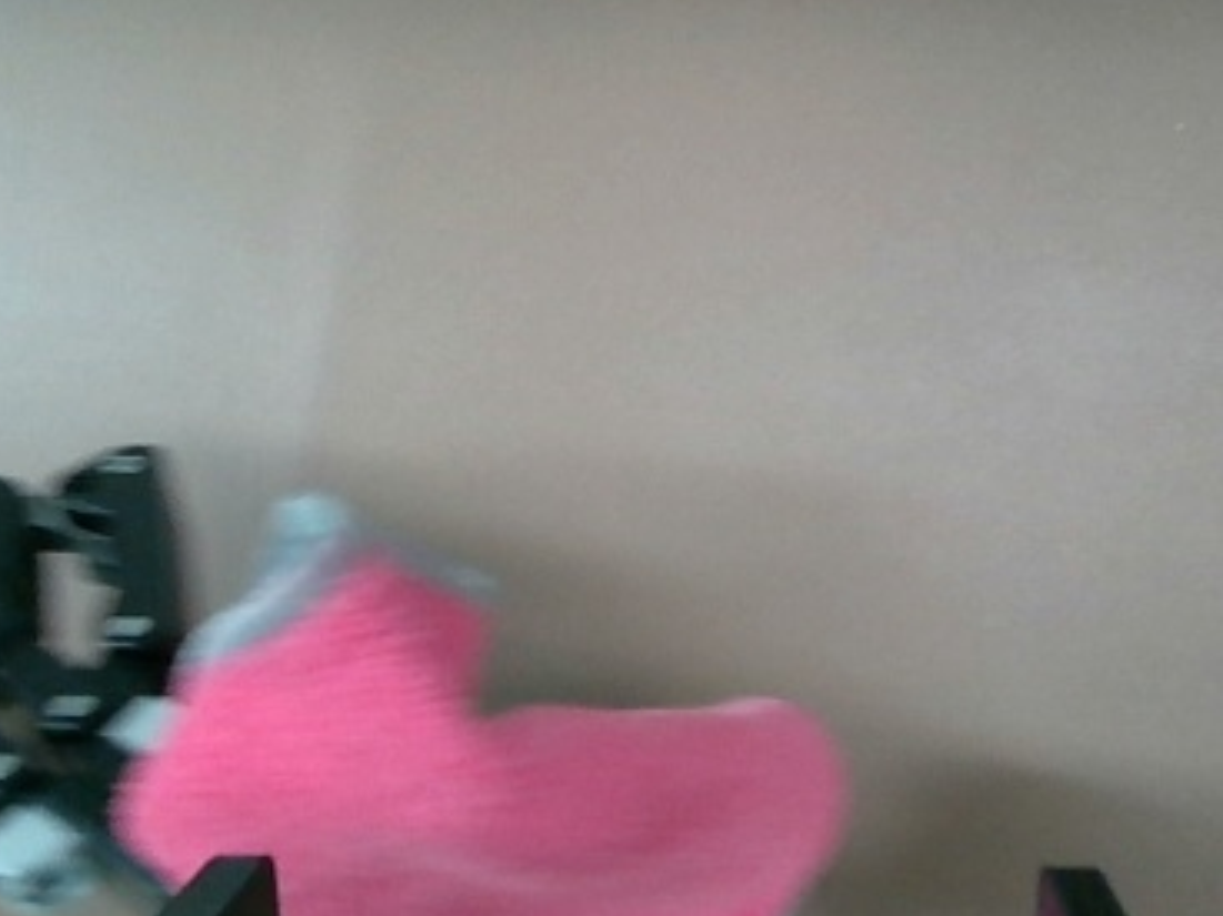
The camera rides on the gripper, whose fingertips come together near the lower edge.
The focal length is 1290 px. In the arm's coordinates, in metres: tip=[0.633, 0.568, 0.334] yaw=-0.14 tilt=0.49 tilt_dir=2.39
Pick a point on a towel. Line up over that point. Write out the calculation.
Towel: at (478, 834)
Spot straight below the gripper: (1090, 713)
Error right in the picture ~ -0.090 m
Error up in the picture ~ -0.010 m
Picture right, in the arm's axes = (cos(yaw), sin(yaw)) = (cos(-0.14), sin(-0.14)) = (0.990, -0.140)
Picture up, in the arm's axes = (-sin(yaw), cos(yaw)) = (0.140, 0.990)
Move = error right * picture right + error up * picture up = -0.090 * (0.990, -0.140) + (-0.010) * (0.140, 0.990) = (-0.090, 0.003) m
New position = tip + move = (0.633, 0.568) + (-0.090, 0.003) = (0.543, 0.571) m
Distance to move = sqrt((-0.090)**2 + 0.003**2) = 0.090 m
Already lined up (within 0.02 m)? 0.090 >= 0.02, so no
